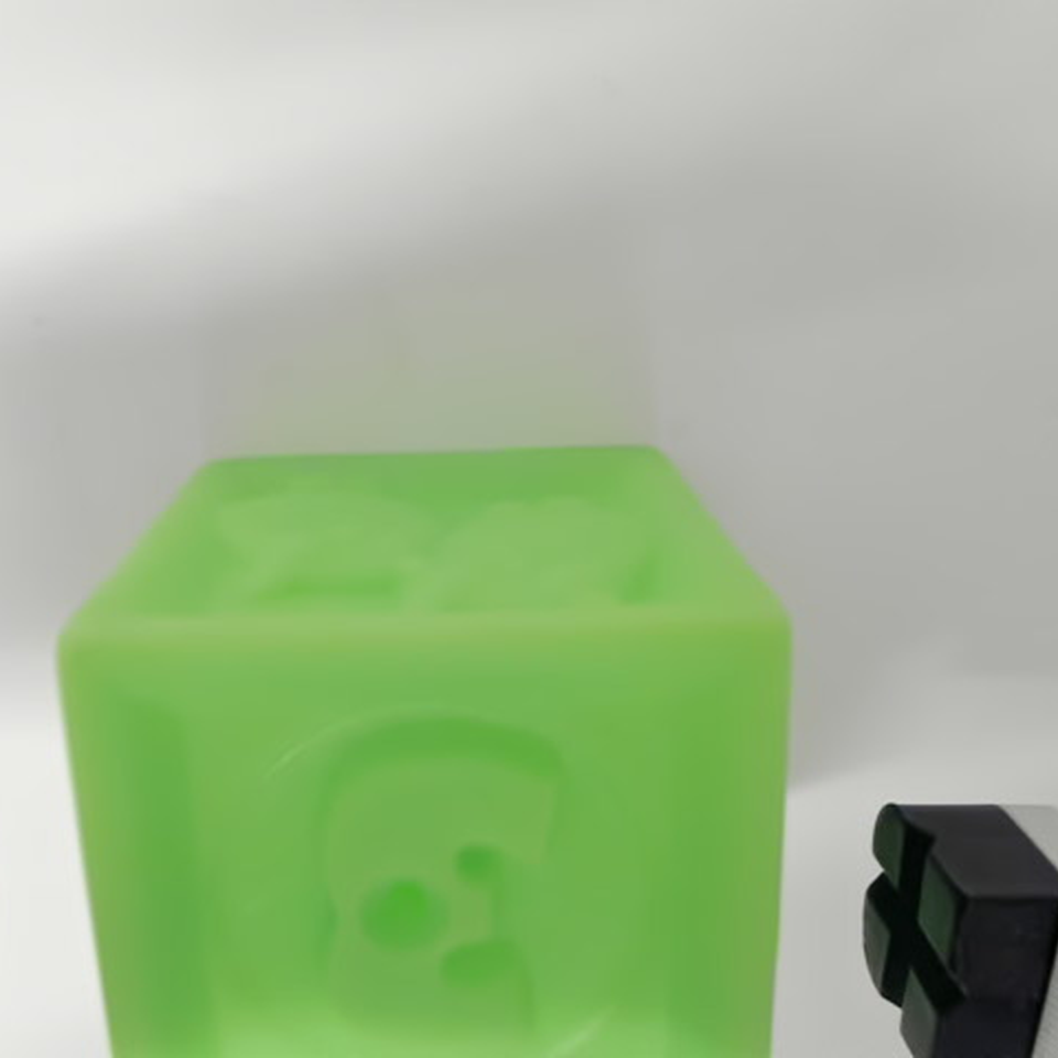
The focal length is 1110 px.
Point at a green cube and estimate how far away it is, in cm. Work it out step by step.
Pixel: (426, 726)
Endpoints: (71, 752), (785, 752)
Apparent size = 785 − 71 = 714 px
Real size ≈ 5.6 cm
Distance = focal length × real size ÷ apparent size = 1110 × 5.6 ÷ 714 = 8.7 cm
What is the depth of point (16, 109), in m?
0.121
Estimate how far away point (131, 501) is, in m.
0.133
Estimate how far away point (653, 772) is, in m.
0.089
